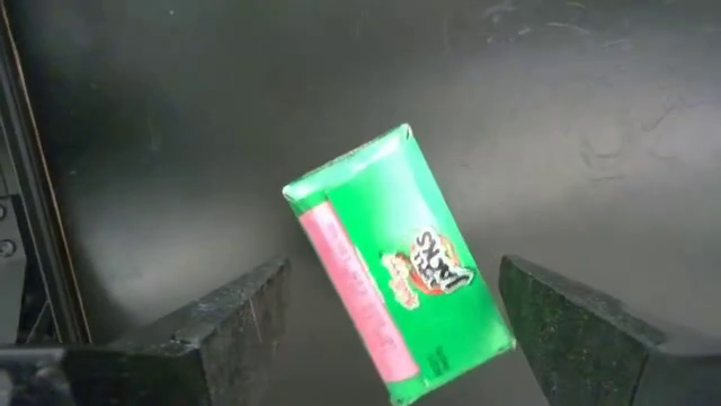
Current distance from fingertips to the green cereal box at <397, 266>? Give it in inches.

Something like 0.2 in.

